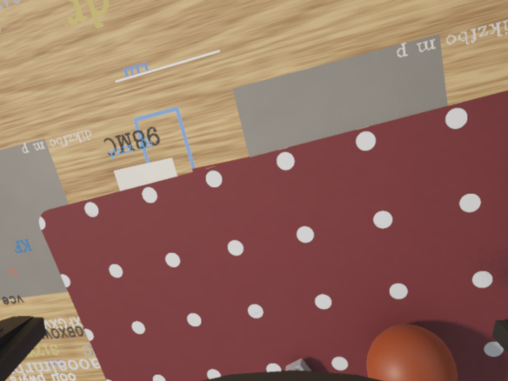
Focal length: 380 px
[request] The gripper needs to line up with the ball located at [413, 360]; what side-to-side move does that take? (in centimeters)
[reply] That's 6.7 cm right.
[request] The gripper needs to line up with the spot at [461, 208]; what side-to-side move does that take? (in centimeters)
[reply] That's 9.5 cm right.
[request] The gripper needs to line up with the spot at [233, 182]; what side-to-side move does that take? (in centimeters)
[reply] That's 1.8 cm left.
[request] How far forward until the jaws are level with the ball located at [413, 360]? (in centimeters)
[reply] 6.9 cm.
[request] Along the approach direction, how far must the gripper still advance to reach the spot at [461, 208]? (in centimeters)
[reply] Close to 10.0 cm.
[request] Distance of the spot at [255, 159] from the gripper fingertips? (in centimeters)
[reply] 12.6 cm from the fingertips.
